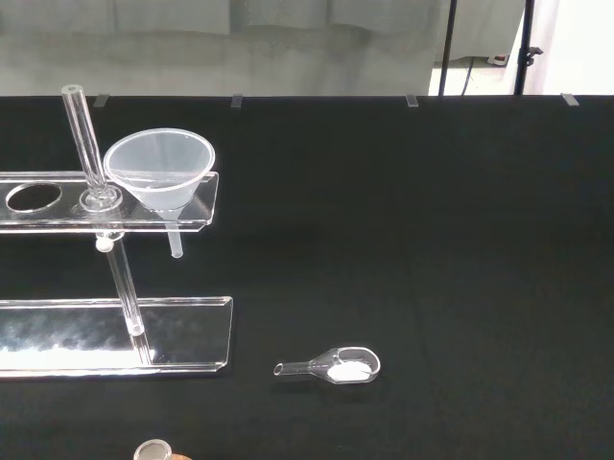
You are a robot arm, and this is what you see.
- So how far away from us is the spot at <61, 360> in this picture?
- about 0.608 metres
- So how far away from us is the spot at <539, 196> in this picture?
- about 0.837 metres
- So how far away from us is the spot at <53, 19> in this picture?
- about 1.295 metres
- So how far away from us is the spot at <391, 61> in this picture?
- about 1.376 metres
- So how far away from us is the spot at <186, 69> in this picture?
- about 1.377 metres
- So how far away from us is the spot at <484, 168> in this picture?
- about 0.891 metres
